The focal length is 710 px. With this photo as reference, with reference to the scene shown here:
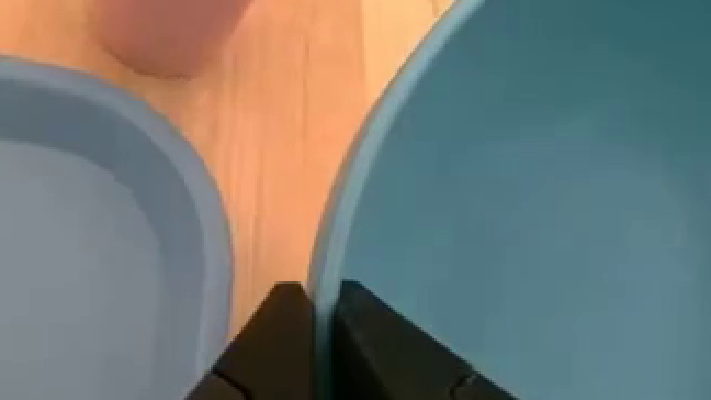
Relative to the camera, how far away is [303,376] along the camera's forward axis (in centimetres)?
7.4

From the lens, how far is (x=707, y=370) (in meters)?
0.16

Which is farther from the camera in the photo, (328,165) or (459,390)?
(328,165)

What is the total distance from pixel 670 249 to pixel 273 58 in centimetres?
17.7

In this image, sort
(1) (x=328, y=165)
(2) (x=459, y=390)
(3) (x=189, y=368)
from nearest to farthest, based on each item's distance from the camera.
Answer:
(2) (x=459, y=390)
(3) (x=189, y=368)
(1) (x=328, y=165)

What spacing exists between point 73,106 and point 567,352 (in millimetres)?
169

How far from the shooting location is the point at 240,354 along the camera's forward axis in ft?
0.26

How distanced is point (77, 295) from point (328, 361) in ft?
0.51

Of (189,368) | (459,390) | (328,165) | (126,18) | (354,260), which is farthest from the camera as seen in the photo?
(328,165)

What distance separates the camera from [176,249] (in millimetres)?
231

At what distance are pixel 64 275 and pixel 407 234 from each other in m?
0.14

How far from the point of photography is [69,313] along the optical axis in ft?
0.71

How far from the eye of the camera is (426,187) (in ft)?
0.43

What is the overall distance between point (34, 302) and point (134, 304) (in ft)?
0.10

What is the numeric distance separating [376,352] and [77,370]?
0.16 m

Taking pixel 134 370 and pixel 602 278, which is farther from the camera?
pixel 134 370

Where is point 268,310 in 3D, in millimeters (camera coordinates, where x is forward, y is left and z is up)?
(92, 11, -14)

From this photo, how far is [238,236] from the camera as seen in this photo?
0.25 meters

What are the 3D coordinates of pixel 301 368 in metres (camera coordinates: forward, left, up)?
(0.076, 0.006, -0.018)

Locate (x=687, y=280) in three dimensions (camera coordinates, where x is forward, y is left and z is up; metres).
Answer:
(0.159, -0.067, -0.016)

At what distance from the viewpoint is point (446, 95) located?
125mm

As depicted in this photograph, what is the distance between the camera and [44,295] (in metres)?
0.21

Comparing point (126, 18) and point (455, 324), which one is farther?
point (126, 18)
